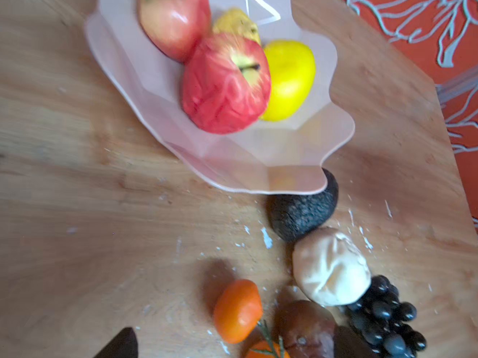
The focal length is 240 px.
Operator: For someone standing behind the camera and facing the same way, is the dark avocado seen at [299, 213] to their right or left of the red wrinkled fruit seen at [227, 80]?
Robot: right
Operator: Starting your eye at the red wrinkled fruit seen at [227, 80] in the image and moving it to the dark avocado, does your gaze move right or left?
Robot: right
